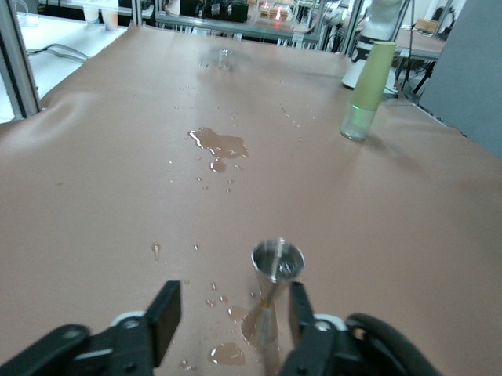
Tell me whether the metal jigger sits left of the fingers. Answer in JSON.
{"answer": false}

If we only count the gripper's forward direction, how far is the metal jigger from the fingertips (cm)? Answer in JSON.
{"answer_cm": 8.9}

